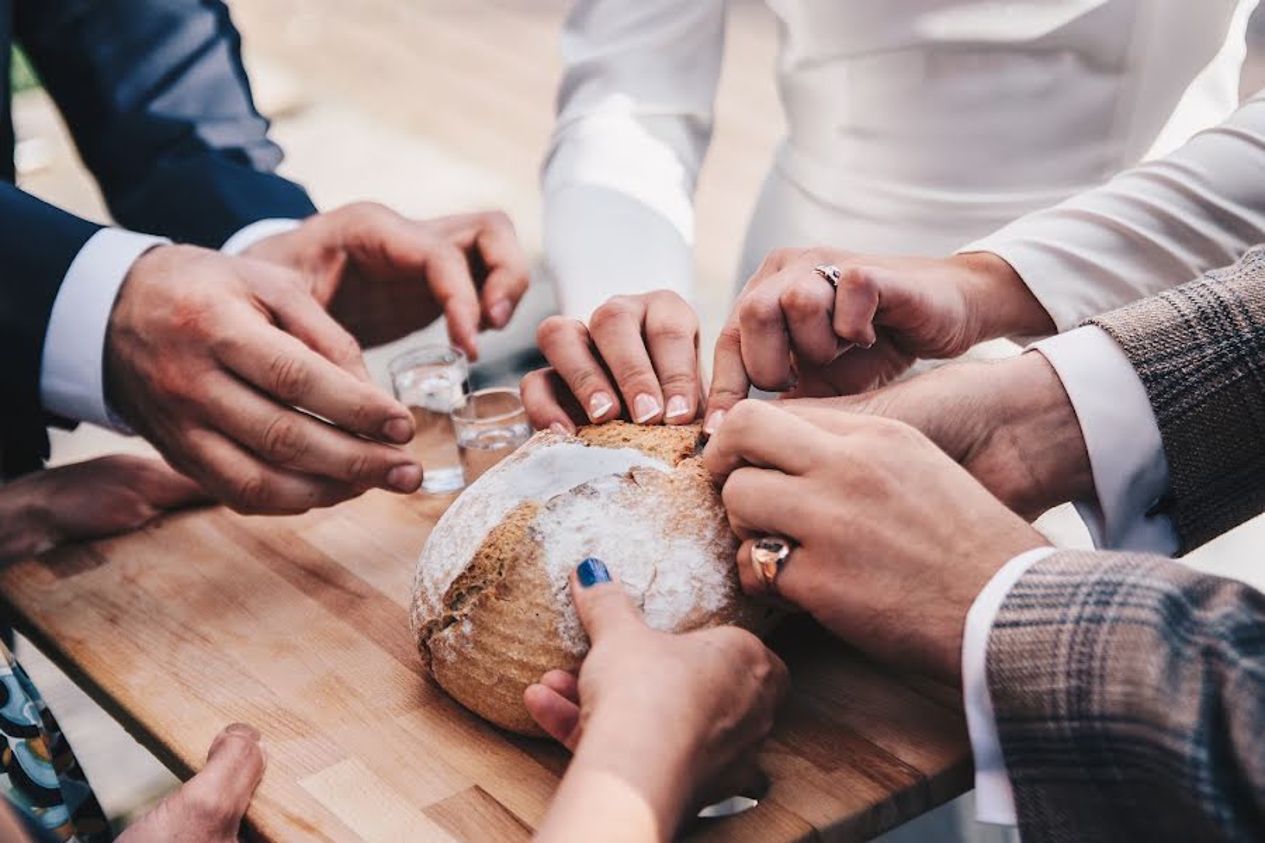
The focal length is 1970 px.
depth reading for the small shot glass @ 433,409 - 102 cm
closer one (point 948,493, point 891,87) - Point 948,493
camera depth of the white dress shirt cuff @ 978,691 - 73 cm
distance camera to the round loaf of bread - 81 cm
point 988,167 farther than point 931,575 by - 22 cm
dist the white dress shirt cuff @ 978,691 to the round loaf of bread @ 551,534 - 19 cm
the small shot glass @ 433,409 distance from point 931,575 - 36 cm
